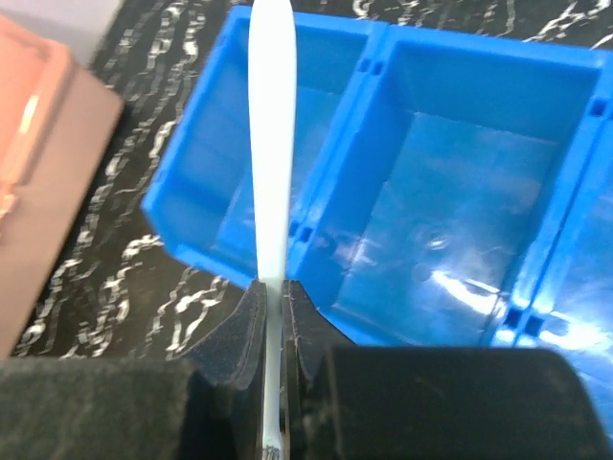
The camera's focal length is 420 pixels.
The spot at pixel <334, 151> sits 309 millimetres from the camera.
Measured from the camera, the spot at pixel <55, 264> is 543 millimetres away.
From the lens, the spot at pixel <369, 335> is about 335 millimetres away.
